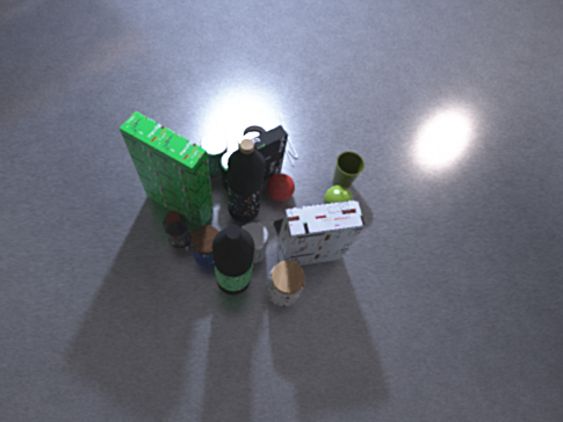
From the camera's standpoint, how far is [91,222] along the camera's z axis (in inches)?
42.85

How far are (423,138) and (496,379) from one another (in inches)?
28.11

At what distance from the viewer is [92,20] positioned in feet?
4.582

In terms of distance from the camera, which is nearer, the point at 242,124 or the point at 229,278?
the point at 229,278

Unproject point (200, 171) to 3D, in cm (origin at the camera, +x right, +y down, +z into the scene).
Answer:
(-17.5, -8.6, 88.3)

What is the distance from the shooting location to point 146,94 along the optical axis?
1286 millimetres

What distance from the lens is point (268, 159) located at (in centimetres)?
110.3

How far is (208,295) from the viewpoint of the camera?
1.038 metres

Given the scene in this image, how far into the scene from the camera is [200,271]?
1061mm

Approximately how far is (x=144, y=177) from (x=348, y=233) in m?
0.518

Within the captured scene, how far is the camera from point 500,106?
141.6cm

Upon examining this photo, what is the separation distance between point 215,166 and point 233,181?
0.215 meters

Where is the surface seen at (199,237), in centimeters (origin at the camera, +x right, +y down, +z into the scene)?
(-19.8, 6.2, 99.1)

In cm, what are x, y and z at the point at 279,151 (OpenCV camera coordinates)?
(-0.7, -15.9, 109.9)

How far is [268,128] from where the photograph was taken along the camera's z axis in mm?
1249

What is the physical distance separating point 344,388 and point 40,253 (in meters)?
0.821

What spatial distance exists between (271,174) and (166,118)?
14.57 inches

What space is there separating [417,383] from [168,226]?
0.703 metres

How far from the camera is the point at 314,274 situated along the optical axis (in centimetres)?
109.0
